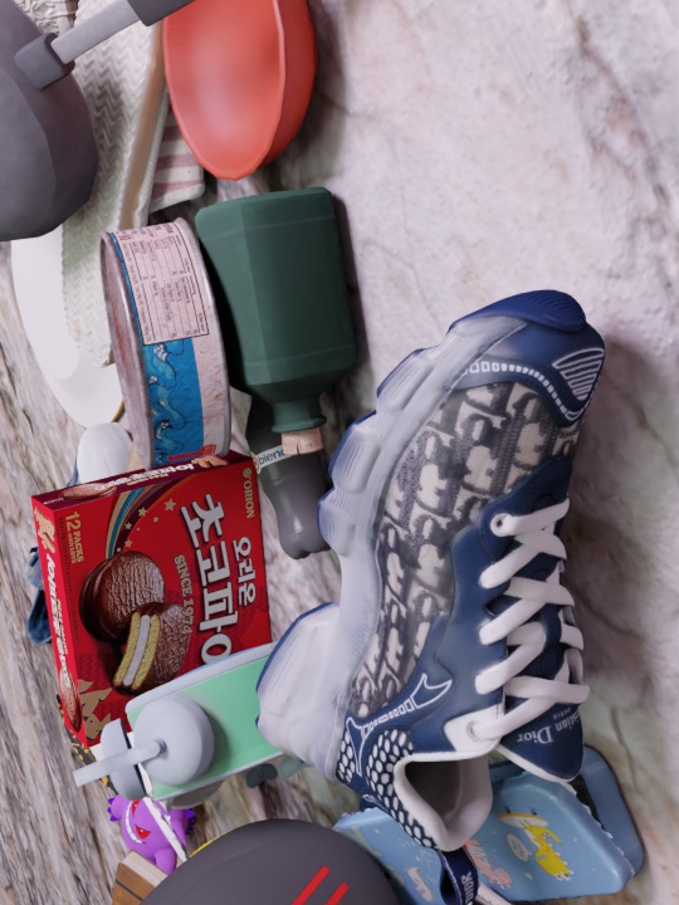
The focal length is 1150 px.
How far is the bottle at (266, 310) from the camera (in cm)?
59.0
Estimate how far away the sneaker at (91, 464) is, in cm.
91.4
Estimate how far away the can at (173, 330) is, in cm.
62.0
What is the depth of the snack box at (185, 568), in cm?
71.7
